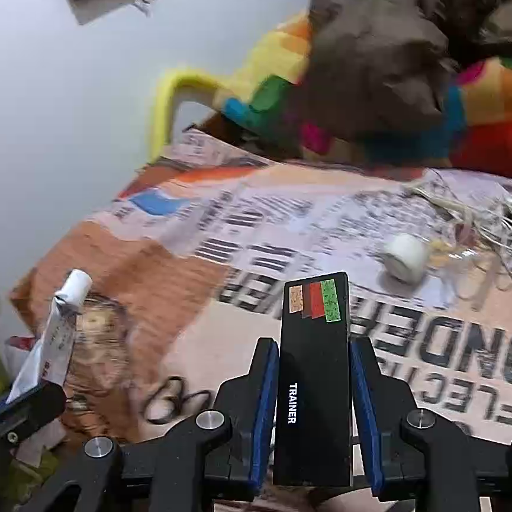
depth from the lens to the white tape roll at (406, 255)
The camera is 27.3 centimetres from the white tape roll at (406, 255).
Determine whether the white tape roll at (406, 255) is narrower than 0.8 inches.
Nope.
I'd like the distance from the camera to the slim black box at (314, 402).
10.8 centimetres.
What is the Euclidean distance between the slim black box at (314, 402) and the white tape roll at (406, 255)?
They're about 18.7 centimetres apart.
